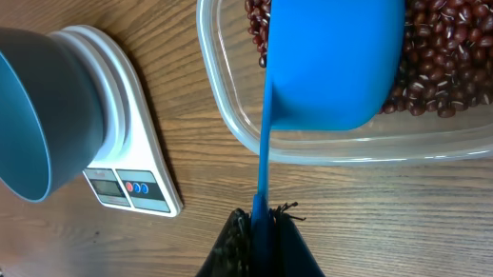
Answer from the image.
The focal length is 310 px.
Of the scale located at 127,176 and the bowl located at 491,129, the fingers are closer to the bowl.
